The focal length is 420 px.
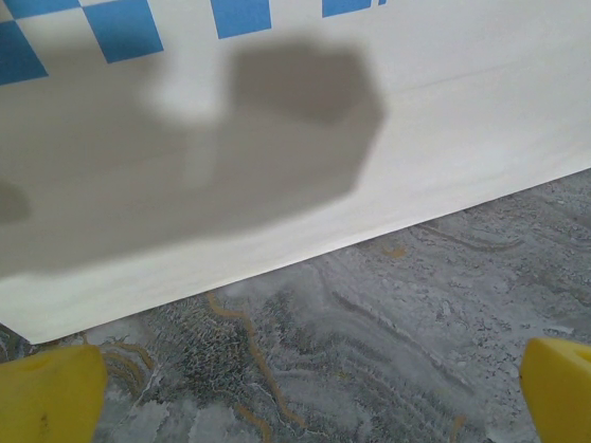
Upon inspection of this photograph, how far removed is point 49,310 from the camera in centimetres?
14.5

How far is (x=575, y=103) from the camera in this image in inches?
5.86

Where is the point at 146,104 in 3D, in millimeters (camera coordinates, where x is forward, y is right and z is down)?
(95, -34, -27)

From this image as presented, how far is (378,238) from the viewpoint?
0.585ft

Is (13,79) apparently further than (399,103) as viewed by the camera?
No

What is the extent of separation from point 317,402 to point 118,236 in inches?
3.34

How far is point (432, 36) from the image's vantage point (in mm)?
105

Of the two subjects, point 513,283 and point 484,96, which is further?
point 513,283

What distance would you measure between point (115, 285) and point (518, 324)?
0.481 ft

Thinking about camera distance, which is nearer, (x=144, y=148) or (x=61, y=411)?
(x=61, y=411)

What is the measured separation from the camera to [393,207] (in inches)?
6.48

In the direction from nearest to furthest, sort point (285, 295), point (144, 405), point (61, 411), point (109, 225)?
point (61, 411) → point (109, 225) → point (144, 405) → point (285, 295)

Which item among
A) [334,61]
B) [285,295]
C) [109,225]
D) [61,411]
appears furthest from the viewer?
[285,295]

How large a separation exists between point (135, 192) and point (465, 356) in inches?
4.85

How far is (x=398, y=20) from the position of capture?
98mm

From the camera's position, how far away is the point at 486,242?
0.571 ft

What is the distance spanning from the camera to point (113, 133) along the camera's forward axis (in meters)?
0.099

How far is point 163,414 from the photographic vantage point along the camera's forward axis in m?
0.142

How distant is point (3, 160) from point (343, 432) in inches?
4.87

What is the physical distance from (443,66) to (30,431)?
0.410 ft

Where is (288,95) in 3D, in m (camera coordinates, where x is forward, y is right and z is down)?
(0.106, -0.002, -0.032)

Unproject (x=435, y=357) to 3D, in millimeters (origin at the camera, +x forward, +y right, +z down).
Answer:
(148, 50, 49)
